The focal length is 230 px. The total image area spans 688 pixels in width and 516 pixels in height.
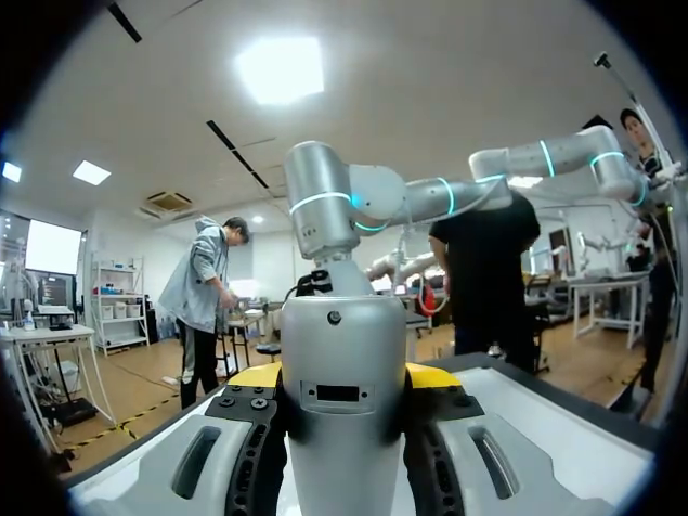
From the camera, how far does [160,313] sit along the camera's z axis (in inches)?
142.54

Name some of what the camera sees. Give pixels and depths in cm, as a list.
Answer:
- probe (344, 412): 6.7 cm

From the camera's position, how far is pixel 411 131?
7.461 feet

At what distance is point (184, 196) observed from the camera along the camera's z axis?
10.134 ft

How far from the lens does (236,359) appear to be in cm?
220.9

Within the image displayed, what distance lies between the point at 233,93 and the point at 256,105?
27.6 centimetres

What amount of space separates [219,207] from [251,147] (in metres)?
1.981

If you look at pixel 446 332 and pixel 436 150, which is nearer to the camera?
pixel 436 150

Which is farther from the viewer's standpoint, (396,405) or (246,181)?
(246,181)

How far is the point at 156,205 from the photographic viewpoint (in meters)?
3.064

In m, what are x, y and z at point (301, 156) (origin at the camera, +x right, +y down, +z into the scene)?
(-0.067, -0.162, 0.336)

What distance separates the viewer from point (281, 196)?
151.52 inches

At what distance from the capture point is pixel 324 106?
73.28 inches

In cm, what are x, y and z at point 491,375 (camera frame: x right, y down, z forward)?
(31.0, 24.5, 36.3)

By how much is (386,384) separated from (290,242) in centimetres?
497.2

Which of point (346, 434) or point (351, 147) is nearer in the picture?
point (346, 434)

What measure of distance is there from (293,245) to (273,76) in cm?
379.4

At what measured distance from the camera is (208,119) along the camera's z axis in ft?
5.524
